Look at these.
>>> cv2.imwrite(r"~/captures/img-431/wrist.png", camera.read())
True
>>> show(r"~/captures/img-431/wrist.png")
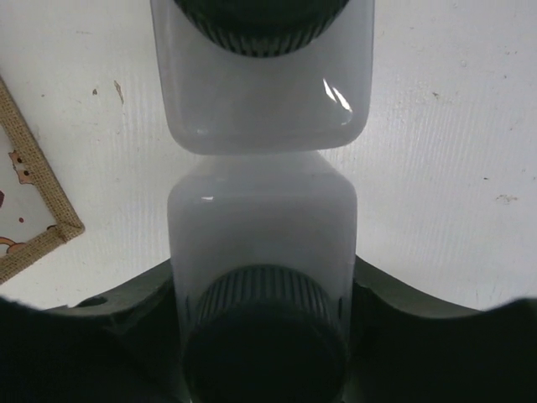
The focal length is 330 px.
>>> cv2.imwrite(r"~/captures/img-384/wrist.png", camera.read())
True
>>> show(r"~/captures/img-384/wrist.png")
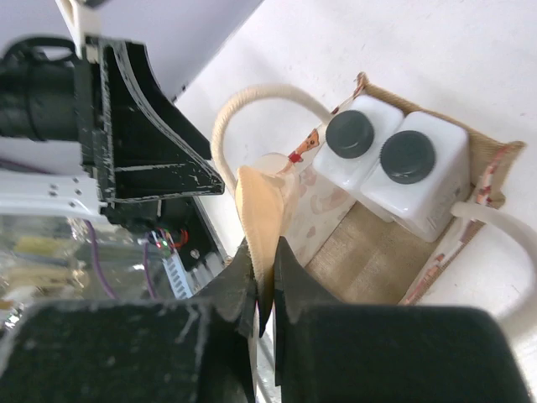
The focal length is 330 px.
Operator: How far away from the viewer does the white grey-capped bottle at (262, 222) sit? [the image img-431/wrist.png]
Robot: Maybe 7.6 centimeters.
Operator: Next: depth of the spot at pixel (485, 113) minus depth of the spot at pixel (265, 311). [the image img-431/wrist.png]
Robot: My estimate is 15.8 centimeters.
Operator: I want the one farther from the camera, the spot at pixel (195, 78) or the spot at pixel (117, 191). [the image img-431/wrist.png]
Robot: The spot at pixel (117, 191) is deeper.
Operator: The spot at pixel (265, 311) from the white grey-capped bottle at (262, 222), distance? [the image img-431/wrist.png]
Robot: Somewhere around 2.0 centimeters.
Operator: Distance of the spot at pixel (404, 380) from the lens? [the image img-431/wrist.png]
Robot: Somewhere near 6.6 centimeters.
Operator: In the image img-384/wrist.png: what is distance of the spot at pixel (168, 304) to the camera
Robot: Its depth is about 3.5 centimeters.
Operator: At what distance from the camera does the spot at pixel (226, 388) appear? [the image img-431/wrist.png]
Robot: I'd estimate 6.9 centimeters.
